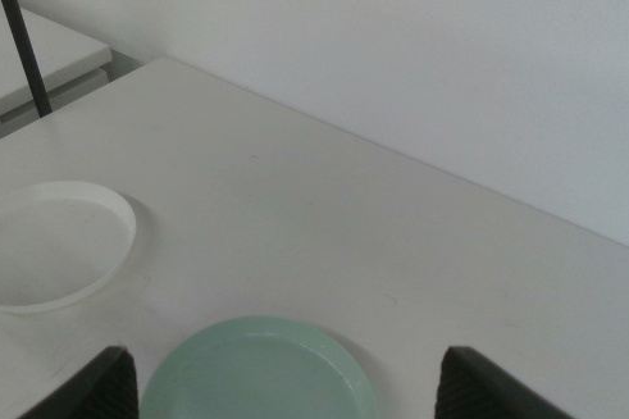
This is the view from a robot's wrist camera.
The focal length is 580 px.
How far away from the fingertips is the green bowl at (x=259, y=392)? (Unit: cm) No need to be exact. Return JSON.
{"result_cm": 38}
